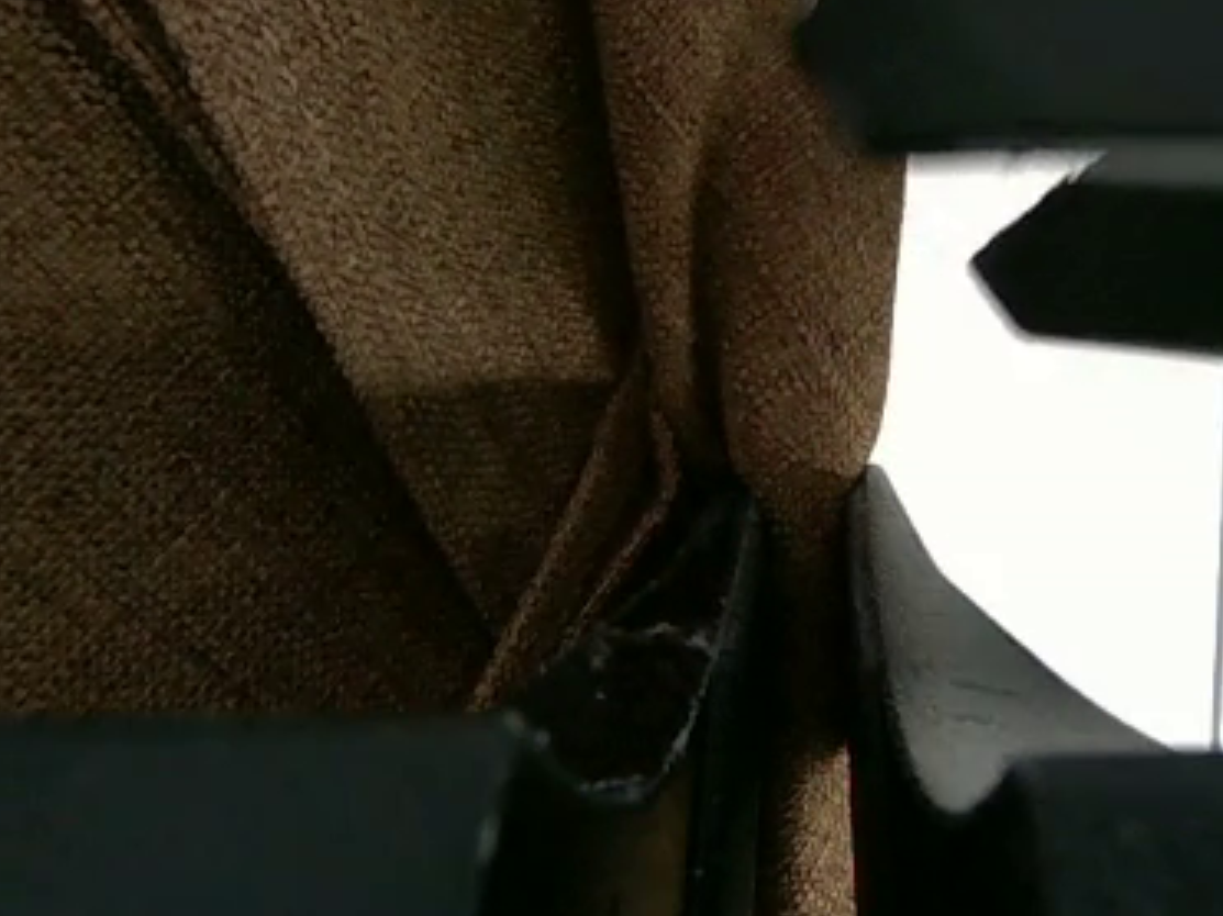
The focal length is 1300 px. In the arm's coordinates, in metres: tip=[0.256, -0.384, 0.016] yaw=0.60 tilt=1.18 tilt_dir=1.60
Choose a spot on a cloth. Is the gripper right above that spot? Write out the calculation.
Cloth: at (298, 172)
Going straight down, the gripper lands at: (686, 501)
Gap right in the image ≈ -0.057 m
Gap up in the image ≈ 0.033 m
Image right, in the arm's axes = (cos(yaw), sin(yaw)) = (cos(0.60), sin(0.60)) = (0.825, 0.565)
Image up, in the arm's axes = (-sin(yaw), cos(yaw)) = (-0.565, 0.825)
Move = gap right × image right + gap up × image up = -0.057 × (0.825, 0.565) + 0.033 × (-0.565, 0.825) = (-0.066, -0.005) m
New position = tip + move = (0.256, -0.384) + (-0.066, -0.005) = (0.190, -0.389) m
Distance to move = √((-0.066)² + (-0.005)²) = 0.066 m
Lined up (within 0.02 m)? 0.066 ≥ 0.02, so no
